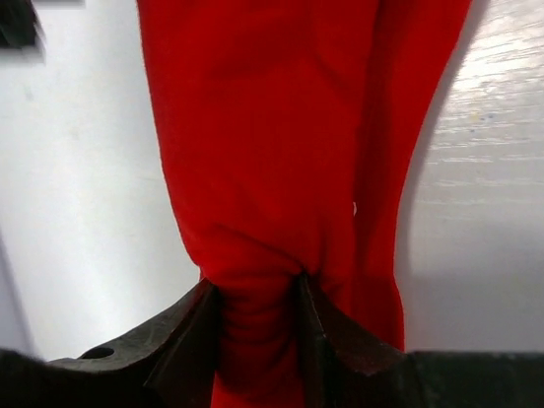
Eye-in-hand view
how far in front of the tool tip is the red fabric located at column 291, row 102, along the approach
In cm, please. Round it. Say it as you would aloud.
=> two centimetres
How should I move, left or right, to get my gripper in line with the red fabric?
=> right
